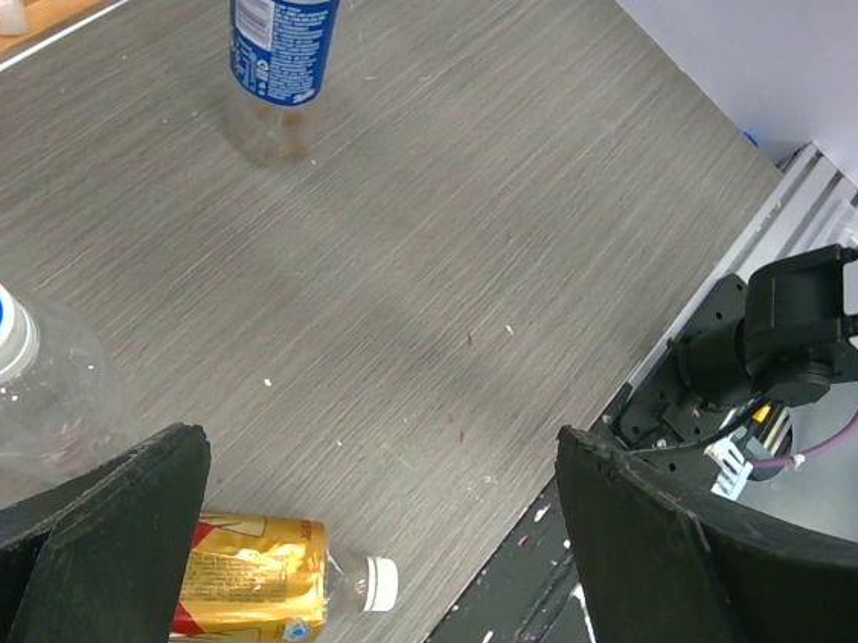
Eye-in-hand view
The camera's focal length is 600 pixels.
Within the frame, could more equal-width items be lined up side by side to the right of the bottle at <279, 37> than to its left? -> yes
If the camera pans steadily, which direction, right or left, makes the bottle at <279, 37> drop out of view soonest? -> right
